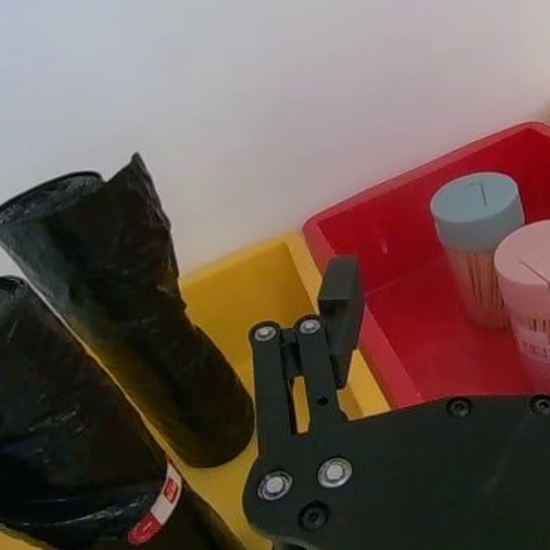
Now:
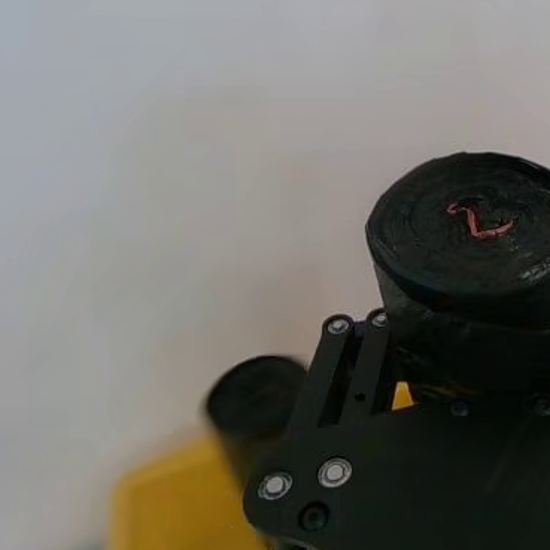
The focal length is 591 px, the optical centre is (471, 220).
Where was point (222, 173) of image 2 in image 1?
[8, 24]
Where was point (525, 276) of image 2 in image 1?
moved
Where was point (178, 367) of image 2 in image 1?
hidden
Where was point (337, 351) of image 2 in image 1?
on the gripper
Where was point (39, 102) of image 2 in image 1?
out of view
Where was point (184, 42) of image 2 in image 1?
out of view
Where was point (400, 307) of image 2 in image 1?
on the gripper
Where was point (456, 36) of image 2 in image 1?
out of view
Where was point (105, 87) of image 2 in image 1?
out of view
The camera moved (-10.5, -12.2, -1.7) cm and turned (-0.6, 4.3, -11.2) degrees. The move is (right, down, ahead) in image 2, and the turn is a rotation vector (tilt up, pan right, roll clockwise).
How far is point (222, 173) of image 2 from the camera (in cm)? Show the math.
Same point in image 1: (8, 24)
Lens distortion: too large to triangulate
Estimated depth ≈ 28.8 cm
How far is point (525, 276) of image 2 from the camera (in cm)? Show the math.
Same point in image 1: it moved, so can't triangulate
Estimated depth ≈ 11.5 cm
